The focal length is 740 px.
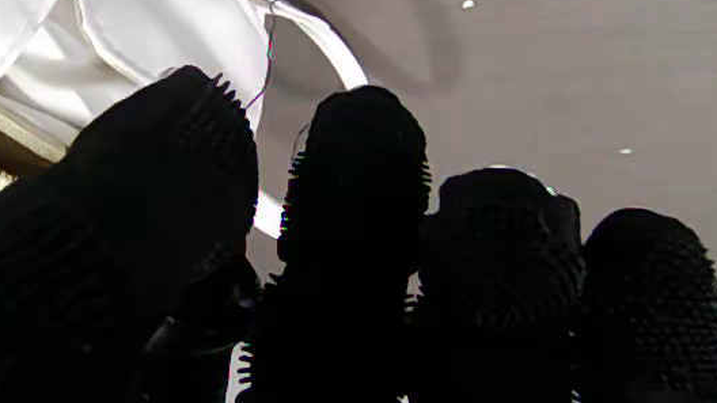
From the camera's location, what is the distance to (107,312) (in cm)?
7.1

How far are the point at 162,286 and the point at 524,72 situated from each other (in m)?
0.242

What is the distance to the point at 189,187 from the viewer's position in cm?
8.4

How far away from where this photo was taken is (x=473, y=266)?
0.334 ft

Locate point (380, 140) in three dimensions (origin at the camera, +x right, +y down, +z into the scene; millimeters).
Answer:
(3, -9, 111)

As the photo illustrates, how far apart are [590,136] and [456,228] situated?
0.253 meters

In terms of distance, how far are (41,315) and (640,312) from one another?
0.081 meters

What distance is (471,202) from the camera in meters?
0.105

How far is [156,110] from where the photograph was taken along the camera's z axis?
0.088 m

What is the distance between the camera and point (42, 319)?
6.5cm

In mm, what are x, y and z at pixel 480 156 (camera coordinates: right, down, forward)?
(56, -22, 365)

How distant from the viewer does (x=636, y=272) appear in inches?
4.42

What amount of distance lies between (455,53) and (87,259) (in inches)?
9.18

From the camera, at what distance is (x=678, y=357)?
108 mm

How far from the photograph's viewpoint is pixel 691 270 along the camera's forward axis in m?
0.113

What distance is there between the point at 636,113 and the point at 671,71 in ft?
0.107

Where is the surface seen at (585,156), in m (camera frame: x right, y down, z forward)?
(0.103, -0.022, 0.360)
